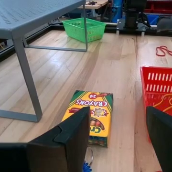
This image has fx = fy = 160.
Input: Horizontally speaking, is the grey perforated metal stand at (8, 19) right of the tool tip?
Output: No
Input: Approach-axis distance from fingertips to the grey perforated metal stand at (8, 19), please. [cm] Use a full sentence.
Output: The fingertips would draw even with the grey perforated metal stand at (8, 19) after a forward move of 13.7 centimeters.
